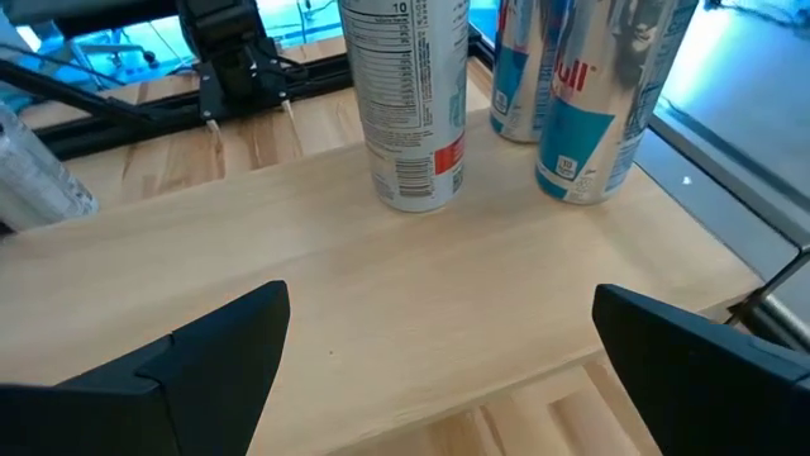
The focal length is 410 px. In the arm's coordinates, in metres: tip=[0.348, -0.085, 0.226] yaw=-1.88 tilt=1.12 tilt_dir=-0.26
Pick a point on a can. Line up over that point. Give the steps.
Can: pixel (406, 36)
Where the gripper would land: (457, 417)
Offset right in the image ~ -0.011 m
Offset up in the image ~ 0.109 m
Image right, in the arm's axes = (cos(yaw), sin(yaw)) = (cos(-1.88), sin(-1.88)) = (-0.304, -0.953)
Image up, in the arm's axes = (-sin(yaw), cos(yaw)) = (0.953, -0.304)
Move = offset right * image right + offset up * image up = -0.011 * (-0.304, -0.953) + 0.109 * (0.953, -0.304) = (0.107, -0.023) m
Target = tip + move = (0.348, -0.085) + (0.107, -0.023) = (0.455, -0.108) m
Distance to move = sqrt(0.107**2 + (-0.023)**2) = 0.109 m
Lined up to begin with (within 0.02 m)? 0.109 >= 0.02, so no
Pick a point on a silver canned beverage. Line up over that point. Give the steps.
Silver canned beverage: pixel (529, 18)
Where the gripper would land: (457, 417)
Offset right in the image ~ 0.053 m
Offset up in the image ~ 0.175 m
Image right, in the arm's axes = (cos(yaw), sin(yaw)) = (cos(-1.88), sin(-1.88)) = (-0.304, -0.953)
Image up, in the arm's axes = (-sin(yaw), cos(yaw)) = (0.953, -0.304)
Move = offset right * image right + offset up * image up = 0.053 * (-0.304, -0.953) + 0.175 * (0.953, -0.304) = (0.151, -0.104) m
Target = tip + move = (0.348, -0.085) + (0.151, -0.104) = (0.499, -0.189) m
Distance to move = sqrt(0.151**2 + (-0.104)**2) = 0.183 m
Lined up to begin with (within 0.02 m)? 0.183 >= 0.02, so no
